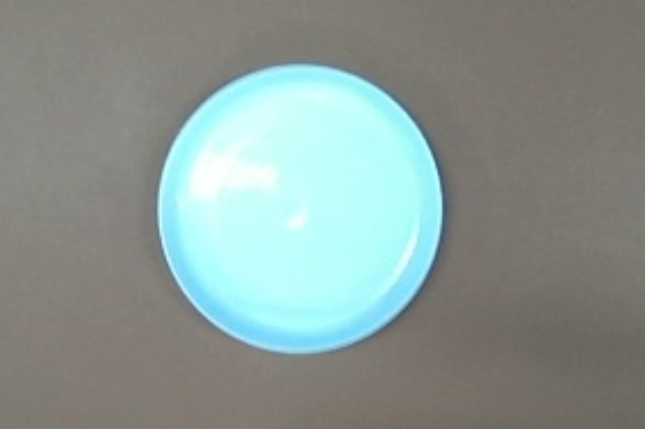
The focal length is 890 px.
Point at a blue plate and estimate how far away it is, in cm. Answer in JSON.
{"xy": [301, 208], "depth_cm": 59.1}
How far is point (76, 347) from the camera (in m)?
0.62
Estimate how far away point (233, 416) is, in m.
0.62
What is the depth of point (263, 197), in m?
0.59
